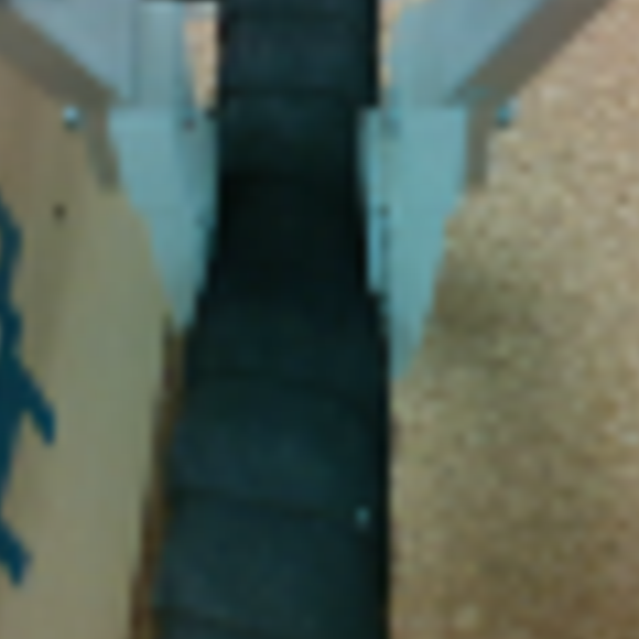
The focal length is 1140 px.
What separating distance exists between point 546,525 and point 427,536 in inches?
1.25

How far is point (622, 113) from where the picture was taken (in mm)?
390

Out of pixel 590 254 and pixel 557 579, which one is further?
pixel 590 254

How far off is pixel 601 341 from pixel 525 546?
70 mm

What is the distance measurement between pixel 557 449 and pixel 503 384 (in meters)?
0.03

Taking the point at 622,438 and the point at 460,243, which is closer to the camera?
the point at 622,438

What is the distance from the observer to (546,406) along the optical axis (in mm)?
324

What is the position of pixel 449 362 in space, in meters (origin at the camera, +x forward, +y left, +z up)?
(0.339, -0.039, -0.013)

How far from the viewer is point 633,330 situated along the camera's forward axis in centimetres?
33.5

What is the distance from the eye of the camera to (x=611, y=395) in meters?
0.32

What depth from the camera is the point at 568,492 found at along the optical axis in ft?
1.01

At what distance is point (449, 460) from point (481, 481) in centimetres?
1.1

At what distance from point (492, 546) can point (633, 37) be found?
0.681 ft

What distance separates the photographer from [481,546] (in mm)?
302

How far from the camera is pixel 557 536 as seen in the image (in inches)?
11.81

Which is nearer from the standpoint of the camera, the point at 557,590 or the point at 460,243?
the point at 557,590

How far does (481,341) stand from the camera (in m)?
0.34

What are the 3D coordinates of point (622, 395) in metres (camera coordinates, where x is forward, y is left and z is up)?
(0.322, -0.086, -0.021)

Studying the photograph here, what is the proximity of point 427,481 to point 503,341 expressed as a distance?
0.05 metres

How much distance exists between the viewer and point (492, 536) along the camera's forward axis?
0.30m

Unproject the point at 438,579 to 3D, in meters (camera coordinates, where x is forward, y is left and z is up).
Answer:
(0.299, -0.031, -0.068)
